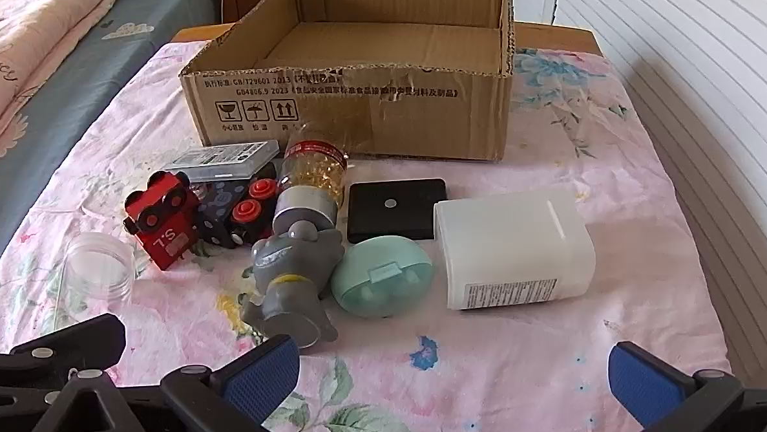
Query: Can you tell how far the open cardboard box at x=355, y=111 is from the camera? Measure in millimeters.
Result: Approximately 330 mm
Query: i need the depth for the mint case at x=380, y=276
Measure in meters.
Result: Approximately 0.264 m
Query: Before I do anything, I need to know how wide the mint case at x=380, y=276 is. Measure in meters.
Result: Approximately 0.059 m
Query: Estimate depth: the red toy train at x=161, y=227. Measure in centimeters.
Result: Approximately 27.0 cm
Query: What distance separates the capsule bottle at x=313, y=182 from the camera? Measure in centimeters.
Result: Approximately 28.7 cm
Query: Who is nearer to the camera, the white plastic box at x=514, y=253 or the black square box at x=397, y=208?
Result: The white plastic box
